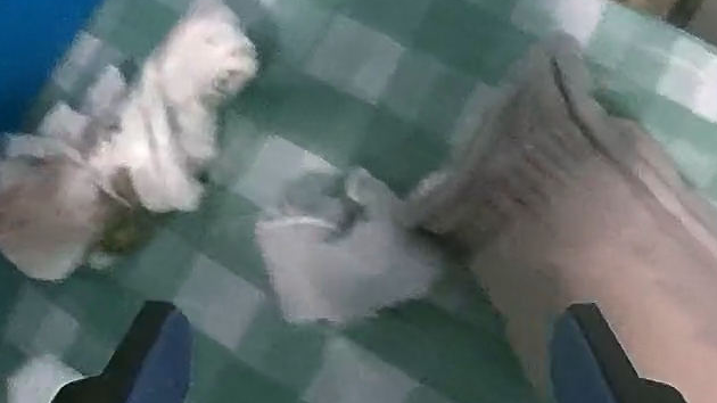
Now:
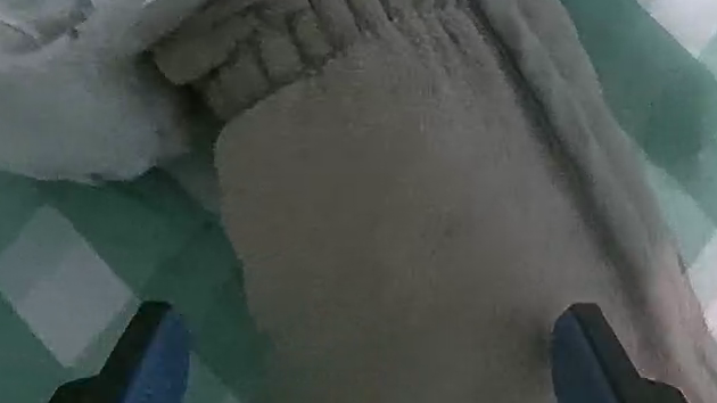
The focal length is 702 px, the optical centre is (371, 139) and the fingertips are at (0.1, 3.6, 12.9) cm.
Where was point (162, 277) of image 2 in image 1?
[440, 367]
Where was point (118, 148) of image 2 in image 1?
[404, 286]
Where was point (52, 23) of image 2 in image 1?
[341, 218]
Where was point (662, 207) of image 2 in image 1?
out of view
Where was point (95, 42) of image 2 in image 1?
[381, 224]
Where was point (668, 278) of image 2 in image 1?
out of view
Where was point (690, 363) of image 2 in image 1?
out of view
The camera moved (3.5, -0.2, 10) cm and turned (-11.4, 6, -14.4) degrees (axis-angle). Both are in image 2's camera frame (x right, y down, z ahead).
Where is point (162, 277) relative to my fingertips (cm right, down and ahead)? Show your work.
Same point in image 1: (440, 367)
Lens distortion: small
With the camera's turn undone = (440, 367) rotated by (11.4, -6, 14.4) degrees = (326, 222)
Parallax in x = 326 - 162 = 164 px
Pixels from centre = 326 - 371 = -45 px
Depth = (focal length * move right - pixels from centre * move ahead) / parallax = (702 * 3.5 - (-45) * 10) / 164 = (2457 - (-450)) / 164 = 2907 / 164 = 17.7 cm
Right of the camera ≈ -5.5 cm
Down from the camera ≈ 3.6 cm
From the fingertips = (right, down, depth) - fingertips = (-5.5, 3.6, 17.7) - (0.1, 3.6, 12.9) = (-5.6, 0.0, 4.8) cm
Is that point where the fingertips would close? no
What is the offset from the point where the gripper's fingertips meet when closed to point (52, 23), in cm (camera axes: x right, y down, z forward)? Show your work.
Same point in image 1: (341, 218)
Lens distortion: too large to triangulate
Estimated depth ≈ 14.3 cm
Right of the camera ≈ -7.1 cm
Down from the camera ≈ -2.6 cm
From the fingertips = (right, down, depth) - fingertips = (-7.1, -2.6, 14.3) - (0.1, 3.6, 12.9) = (-7.2, -6.2, 1.4) cm
Is that point where the fingertips would close? no
